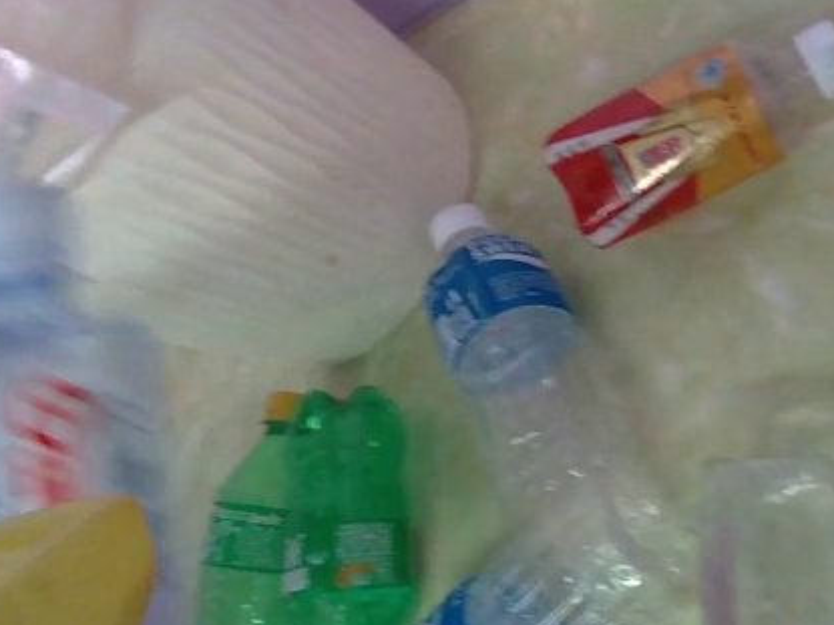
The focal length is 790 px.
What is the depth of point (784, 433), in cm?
30.5
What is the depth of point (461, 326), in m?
0.346
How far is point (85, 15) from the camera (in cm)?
28.5
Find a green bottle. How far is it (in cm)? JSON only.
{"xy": [350, 571], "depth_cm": 35.3}
